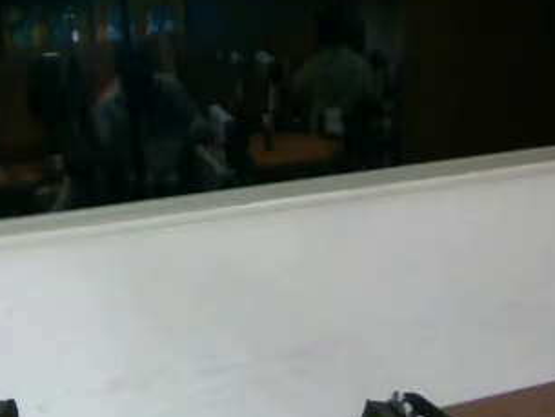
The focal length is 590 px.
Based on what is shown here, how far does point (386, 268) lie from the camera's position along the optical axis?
2.855 feet

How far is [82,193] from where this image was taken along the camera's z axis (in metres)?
0.735

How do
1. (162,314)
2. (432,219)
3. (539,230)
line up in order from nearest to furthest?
(162,314)
(432,219)
(539,230)

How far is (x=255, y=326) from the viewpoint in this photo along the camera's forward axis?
0.816 meters

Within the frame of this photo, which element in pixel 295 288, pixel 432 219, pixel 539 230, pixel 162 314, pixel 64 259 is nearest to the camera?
pixel 64 259

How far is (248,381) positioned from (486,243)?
1.331 feet

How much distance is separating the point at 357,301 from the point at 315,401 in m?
0.161

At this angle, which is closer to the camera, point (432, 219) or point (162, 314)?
point (162, 314)

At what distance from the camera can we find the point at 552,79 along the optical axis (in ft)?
3.103

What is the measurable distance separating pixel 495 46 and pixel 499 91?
6.6 cm

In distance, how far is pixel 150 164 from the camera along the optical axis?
75.7 centimetres

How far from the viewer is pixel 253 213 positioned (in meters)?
0.781

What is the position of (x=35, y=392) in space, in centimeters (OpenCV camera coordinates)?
(-31.3, 23.8, 72.4)

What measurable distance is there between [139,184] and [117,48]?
0.570 ft

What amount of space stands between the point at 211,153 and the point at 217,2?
0.626 feet

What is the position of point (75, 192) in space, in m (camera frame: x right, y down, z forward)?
(-0.259, -0.021, 0.730)

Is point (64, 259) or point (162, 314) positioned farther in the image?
point (162, 314)

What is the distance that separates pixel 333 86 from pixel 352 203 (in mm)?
160

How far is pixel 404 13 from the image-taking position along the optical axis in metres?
0.837

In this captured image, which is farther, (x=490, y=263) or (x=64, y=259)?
(x=490, y=263)

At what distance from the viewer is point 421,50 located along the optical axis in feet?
2.817

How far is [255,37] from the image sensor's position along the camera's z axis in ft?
2.527

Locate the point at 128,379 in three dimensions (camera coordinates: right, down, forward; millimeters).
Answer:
(-200, 228, 766)
